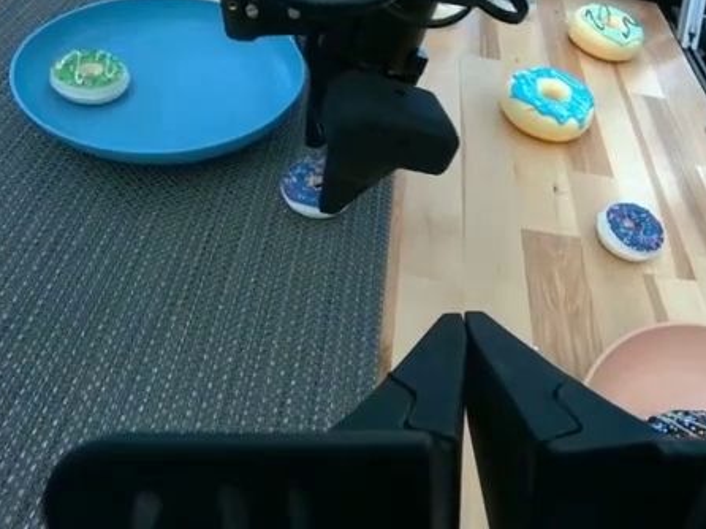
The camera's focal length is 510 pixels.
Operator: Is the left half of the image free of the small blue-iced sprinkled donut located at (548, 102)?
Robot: yes
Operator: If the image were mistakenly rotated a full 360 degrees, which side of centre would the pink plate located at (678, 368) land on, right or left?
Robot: right
